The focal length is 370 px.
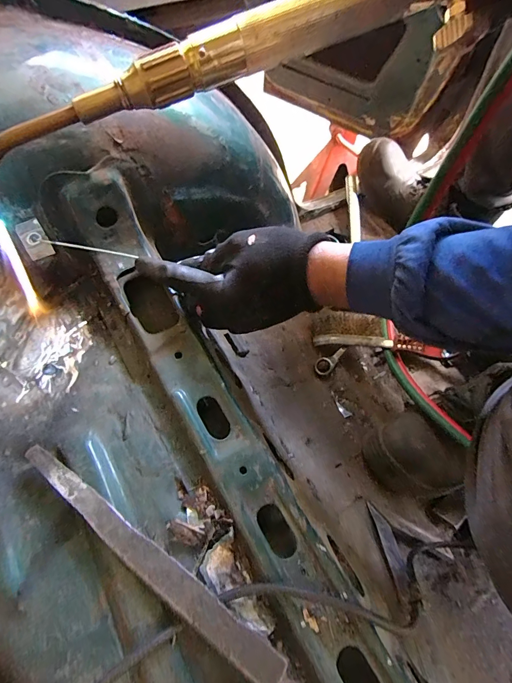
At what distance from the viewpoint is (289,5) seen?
202mm

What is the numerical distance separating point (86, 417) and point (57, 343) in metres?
0.083

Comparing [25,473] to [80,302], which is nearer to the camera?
[25,473]

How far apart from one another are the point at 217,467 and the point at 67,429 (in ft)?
0.427

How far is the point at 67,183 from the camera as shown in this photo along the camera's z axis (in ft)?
0.978

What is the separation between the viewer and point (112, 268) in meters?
0.347

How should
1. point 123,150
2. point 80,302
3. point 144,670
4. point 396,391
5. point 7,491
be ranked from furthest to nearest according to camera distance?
point 396,391 > point 80,302 > point 123,150 > point 7,491 > point 144,670

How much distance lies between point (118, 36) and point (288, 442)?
43.0cm

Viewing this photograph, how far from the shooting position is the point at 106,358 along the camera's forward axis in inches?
13.35

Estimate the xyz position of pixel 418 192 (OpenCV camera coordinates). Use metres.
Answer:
(0.306, -0.279, 0.693)

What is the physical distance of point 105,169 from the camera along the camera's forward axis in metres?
0.308

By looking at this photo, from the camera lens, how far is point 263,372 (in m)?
0.469

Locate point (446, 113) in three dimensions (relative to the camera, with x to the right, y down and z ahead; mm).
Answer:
(421, -502, 816)

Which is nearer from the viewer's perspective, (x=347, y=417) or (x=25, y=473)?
(x=25, y=473)

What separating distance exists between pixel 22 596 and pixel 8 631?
0.020 m

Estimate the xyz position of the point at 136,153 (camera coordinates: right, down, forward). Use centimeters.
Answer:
(-10.3, -16.2, 32.0)

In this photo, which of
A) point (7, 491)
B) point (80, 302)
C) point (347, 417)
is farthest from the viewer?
point (347, 417)

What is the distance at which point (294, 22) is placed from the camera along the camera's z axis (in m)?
0.204

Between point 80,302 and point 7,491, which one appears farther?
point 80,302

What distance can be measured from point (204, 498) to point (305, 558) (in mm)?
86

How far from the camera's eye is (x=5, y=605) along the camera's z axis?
0.795ft

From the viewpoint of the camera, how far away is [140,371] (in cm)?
33.4

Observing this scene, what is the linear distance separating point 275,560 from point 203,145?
36.5 centimetres
